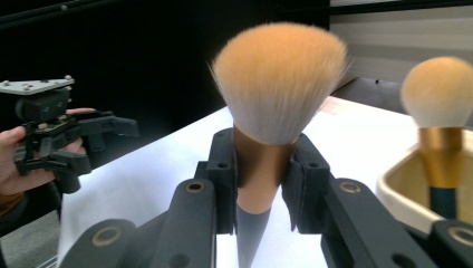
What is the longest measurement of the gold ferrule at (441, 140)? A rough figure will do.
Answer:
4 cm
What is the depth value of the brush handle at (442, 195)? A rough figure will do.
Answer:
18 cm
